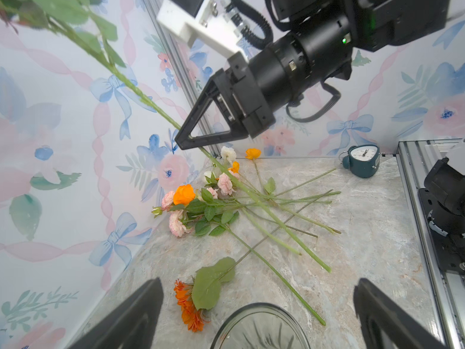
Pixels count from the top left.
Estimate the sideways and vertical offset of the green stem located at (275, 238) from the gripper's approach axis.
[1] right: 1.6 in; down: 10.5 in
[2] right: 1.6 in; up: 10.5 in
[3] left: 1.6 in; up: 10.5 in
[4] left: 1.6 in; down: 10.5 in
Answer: 1
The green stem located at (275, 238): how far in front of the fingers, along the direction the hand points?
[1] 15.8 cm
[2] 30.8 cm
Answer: 2
